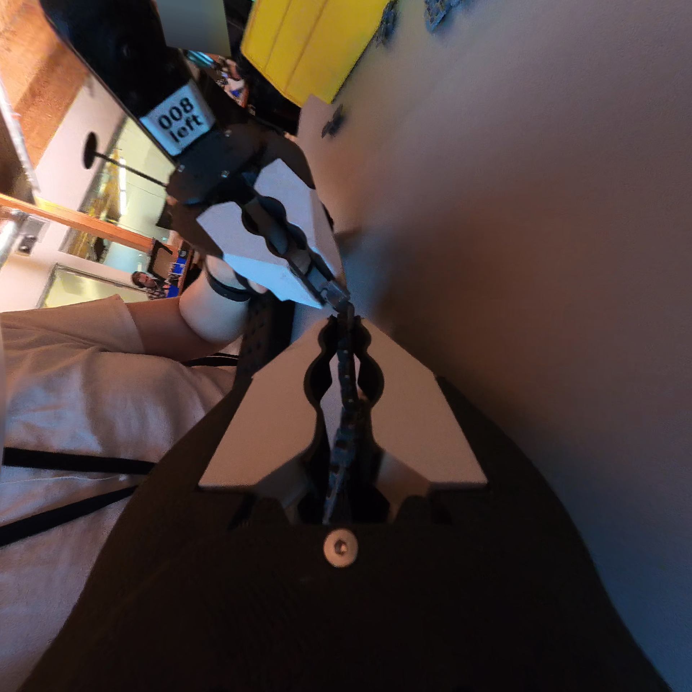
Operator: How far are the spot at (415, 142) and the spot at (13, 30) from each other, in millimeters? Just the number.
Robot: 6373
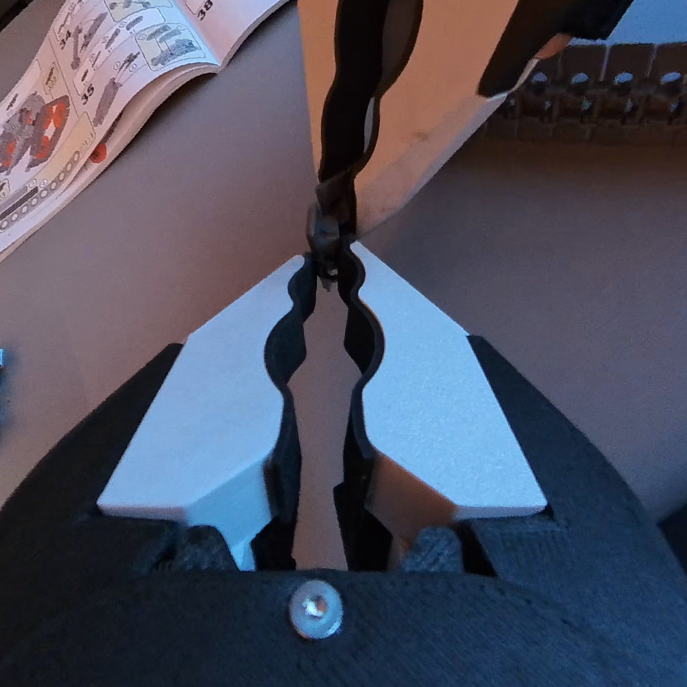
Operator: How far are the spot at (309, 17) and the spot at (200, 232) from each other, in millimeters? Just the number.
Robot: 123
